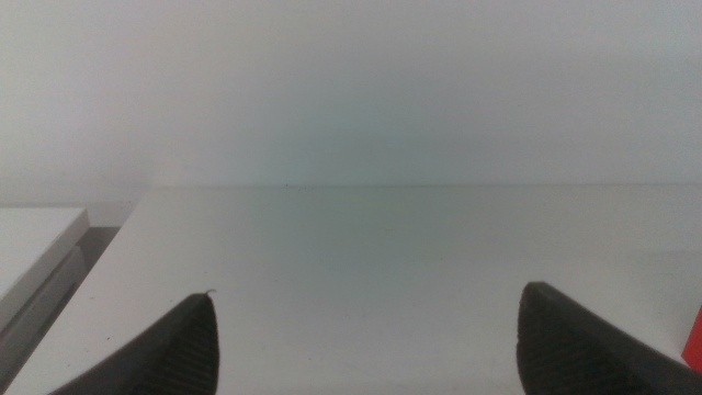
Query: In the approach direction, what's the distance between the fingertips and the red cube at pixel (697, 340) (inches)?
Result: 7.7
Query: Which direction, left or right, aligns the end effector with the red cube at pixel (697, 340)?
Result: right
